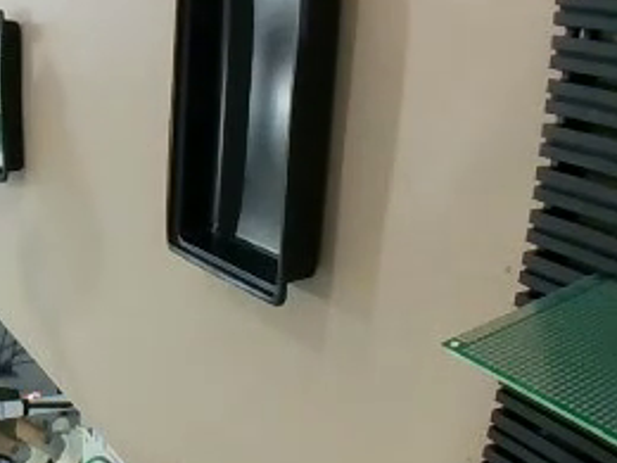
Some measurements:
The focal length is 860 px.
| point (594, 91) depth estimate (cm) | 29 |
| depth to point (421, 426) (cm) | 40 |
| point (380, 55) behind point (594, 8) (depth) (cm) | 13 |
